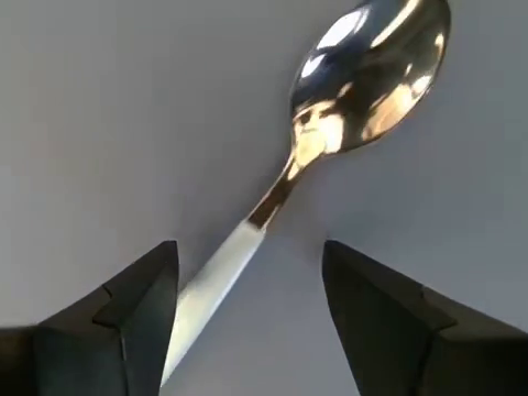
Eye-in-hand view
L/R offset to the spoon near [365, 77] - right by 3 centimeters
